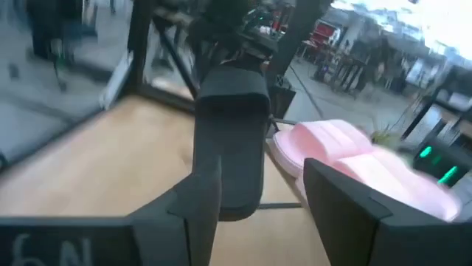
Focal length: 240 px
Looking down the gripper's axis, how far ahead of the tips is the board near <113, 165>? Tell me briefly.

That'd be 27.0 centimetres.

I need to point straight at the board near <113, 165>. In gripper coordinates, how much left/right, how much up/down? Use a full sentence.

It's 22.1 centimetres left and 14.0 centimetres down in the gripper's frame.

